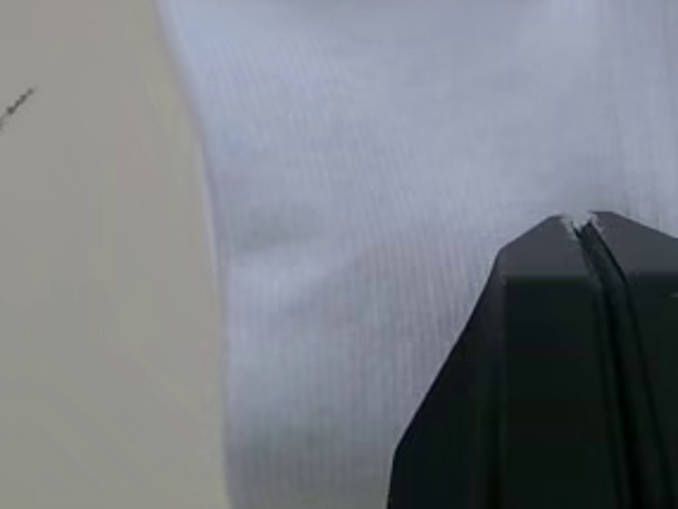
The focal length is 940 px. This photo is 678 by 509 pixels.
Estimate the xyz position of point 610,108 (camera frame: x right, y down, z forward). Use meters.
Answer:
(0.031, -0.017, 0.102)

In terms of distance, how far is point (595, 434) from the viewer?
0.204 ft

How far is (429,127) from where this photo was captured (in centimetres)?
10.8

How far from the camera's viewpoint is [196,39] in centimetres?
11.5

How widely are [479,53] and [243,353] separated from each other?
0.046m

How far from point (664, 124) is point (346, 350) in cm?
4.2

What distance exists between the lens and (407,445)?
0.071 m

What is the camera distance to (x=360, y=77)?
0.367 ft

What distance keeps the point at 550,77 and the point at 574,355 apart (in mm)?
50

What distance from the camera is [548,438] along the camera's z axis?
0.204 feet

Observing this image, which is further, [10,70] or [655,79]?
[10,70]

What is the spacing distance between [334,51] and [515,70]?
22mm

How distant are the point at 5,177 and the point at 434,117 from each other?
73 millimetres

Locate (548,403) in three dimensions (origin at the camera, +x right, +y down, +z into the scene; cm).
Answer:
(1.4, 1.0, 6.4)

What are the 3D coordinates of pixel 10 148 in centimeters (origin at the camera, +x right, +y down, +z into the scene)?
(-5.0, -1.7, 15.3)

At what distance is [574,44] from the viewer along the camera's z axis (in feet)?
0.360

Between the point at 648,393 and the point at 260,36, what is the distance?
69 millimetres

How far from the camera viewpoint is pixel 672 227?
92 mm

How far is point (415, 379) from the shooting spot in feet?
0.307

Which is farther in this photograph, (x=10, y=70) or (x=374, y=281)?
(x=10, y=70)
